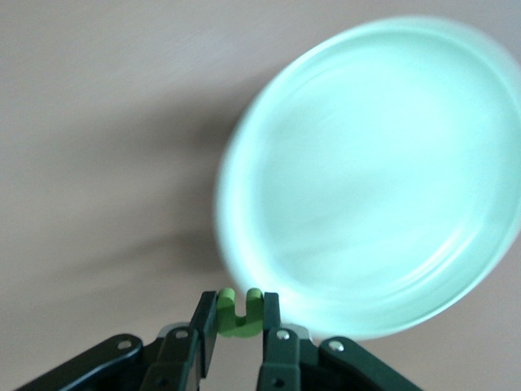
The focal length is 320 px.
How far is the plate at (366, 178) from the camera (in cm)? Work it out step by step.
Physical size ≈ 19.7 cm
Edges: (368, 24), (368, 338)
Size in the image = 338 - 24 = 314 px
Distance = focal length * physical size / size in the image = 320 * 19.7 / 314 = 20.1 cm
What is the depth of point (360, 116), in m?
0.193
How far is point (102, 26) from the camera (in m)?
0.166
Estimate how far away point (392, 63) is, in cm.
18.2
